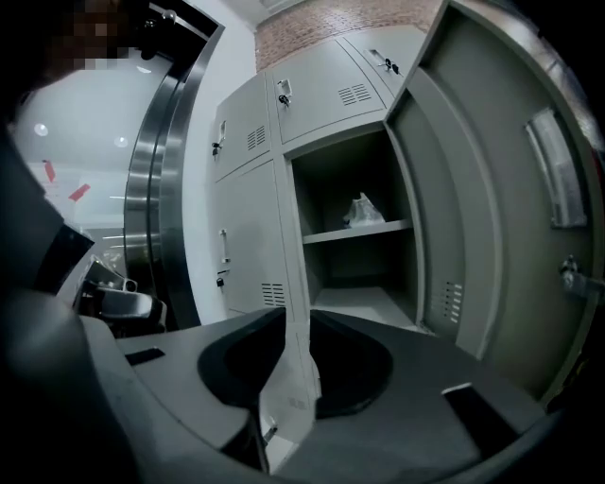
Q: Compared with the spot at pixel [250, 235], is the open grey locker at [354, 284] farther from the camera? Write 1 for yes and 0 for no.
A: 1
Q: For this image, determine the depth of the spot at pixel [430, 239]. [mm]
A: Maybe 202 millimetres.
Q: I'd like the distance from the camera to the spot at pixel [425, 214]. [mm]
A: Looks like 205 millimetres.
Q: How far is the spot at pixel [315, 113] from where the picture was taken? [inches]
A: It's 11.4 inches away.
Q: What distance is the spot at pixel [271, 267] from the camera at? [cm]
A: 36.0 centimetres.
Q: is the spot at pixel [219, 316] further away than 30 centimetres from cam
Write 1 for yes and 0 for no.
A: 1
